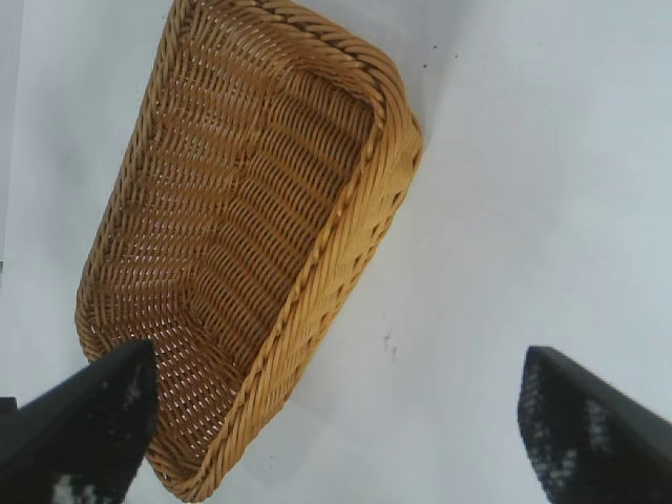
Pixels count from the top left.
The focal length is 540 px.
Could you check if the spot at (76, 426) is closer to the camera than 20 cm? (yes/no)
Yes

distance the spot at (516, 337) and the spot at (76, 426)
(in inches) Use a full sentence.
The distance separating the spot at (516, 337) and the spot at (76, 426) is roughly 9.5 in.

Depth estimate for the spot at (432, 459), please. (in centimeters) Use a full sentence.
Along the camera's viewing axis, the spot at (432, 459) is 31.3 cm out.

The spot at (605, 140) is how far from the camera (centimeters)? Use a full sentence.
Seen from the camera, the spot at (605, 140) lies at a depth of 26.5 cm.

